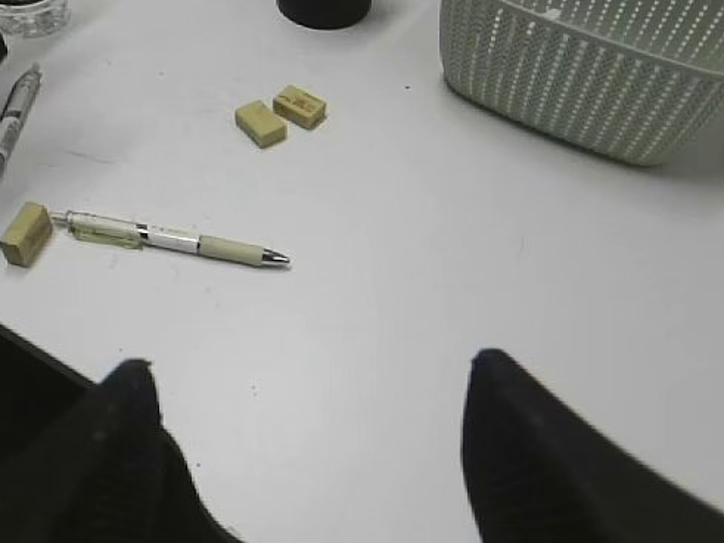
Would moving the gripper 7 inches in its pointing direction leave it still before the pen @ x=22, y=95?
Yes.

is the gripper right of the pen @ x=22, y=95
Yes.

